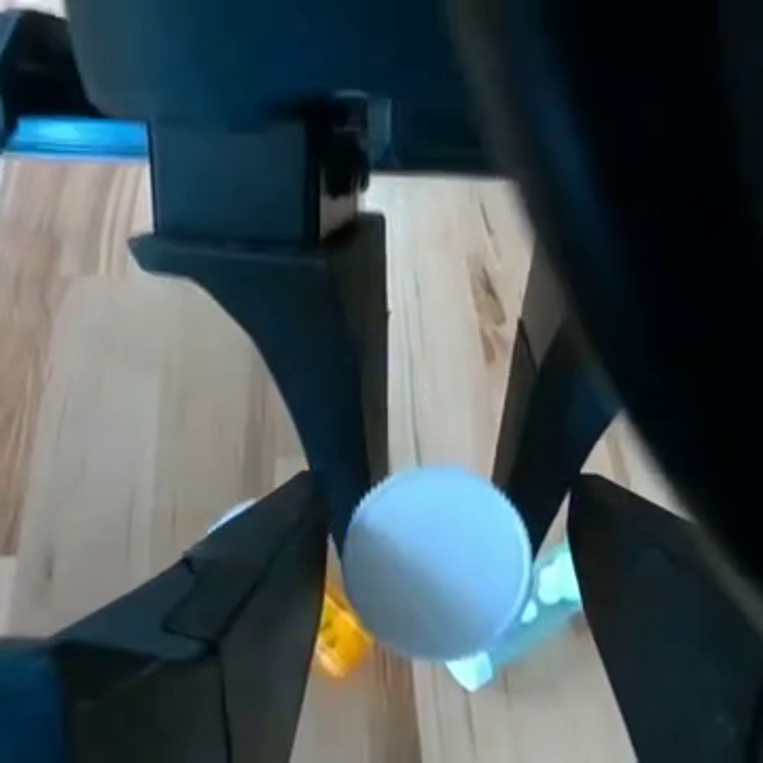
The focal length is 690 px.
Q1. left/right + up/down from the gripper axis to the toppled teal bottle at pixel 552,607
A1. 43 mm right, 98 mm down.

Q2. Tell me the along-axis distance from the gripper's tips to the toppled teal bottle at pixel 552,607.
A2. Approx. 103 mm.

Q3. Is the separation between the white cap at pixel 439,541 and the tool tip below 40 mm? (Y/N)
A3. Y.

